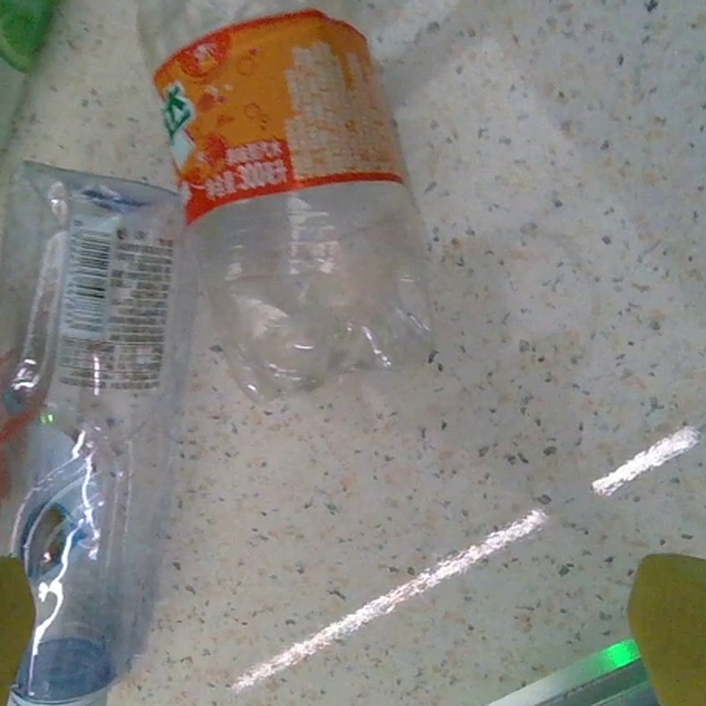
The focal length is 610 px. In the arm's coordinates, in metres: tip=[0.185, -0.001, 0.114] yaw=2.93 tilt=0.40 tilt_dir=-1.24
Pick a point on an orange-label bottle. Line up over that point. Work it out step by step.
Orange-label bottle: pixel (274, 106)
Spot straight below the gripper: (398, 430)
Offset right in the image ≈ -0.023 m
Offset up in the image ≈ 0.086 m
Image right, in the arm's axes = (cos(yaw), sin(yaw)) = (cos(2.93), sin(2.93)) = (-0.978, 0.210)
Image up, in the arm's axes = (-sin(yaw), cos(yaw)) = (-0.210, -0.978)
Move = offset right × image right + offset up × image up = -0.023 × (-0.978, 0.210) + 0.086 × (-0.210, -0.978) = (0.004, -0.089) m
New position = tip + move = (0.185, -0.001) + (0.004, -0.089) = (0.189, -0.090) m
Length of the move = √(0.004² + (-0.089)²) = 0.089 m
Already lined up (within 0.02 m)? 0.089 ≥ 0.02, so no
